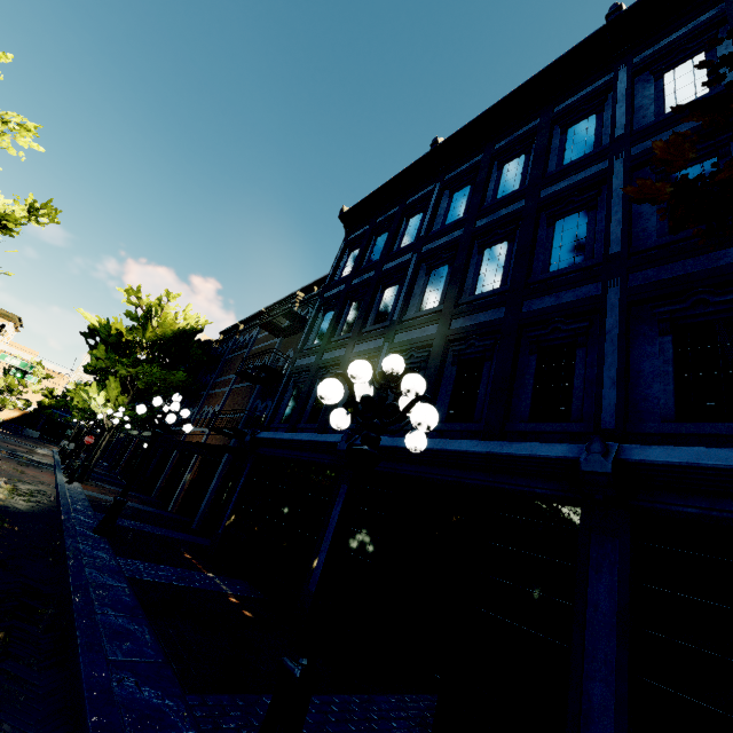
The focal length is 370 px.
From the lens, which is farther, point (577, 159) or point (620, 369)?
point (577, 159)

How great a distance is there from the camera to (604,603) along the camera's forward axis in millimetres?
3947

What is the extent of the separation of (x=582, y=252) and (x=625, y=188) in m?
5.65

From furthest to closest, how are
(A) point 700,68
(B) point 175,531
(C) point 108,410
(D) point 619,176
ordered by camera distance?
(C) point 108,410
(B) point 175,531
(D) point 619,176
(A) point 700,68

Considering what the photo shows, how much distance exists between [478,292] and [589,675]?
6442mm

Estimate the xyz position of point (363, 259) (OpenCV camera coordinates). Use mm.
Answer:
(-105, -3922, 13422)

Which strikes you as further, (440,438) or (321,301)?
(321,301)

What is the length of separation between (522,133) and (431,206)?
2.94m

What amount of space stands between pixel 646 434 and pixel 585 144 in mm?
6673

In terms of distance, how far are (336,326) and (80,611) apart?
362 inches

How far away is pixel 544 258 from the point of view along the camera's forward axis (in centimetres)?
711

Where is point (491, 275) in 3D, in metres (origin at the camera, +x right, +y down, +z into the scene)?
(2.74, -1.99, 8.02)

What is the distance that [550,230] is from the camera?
7.36m

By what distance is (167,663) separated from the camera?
4.06 metres

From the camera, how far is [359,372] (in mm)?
3547

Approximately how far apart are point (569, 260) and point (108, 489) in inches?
840

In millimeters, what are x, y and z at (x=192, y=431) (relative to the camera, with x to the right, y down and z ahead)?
(-10297, 3840, 21750)

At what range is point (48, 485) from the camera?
1417cm

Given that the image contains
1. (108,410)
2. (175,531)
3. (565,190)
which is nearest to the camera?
(565,190)

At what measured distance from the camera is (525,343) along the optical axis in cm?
650

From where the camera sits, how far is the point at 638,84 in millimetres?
7625

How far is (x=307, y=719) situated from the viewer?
3.89 meters

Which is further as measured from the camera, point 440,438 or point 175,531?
point 175,531
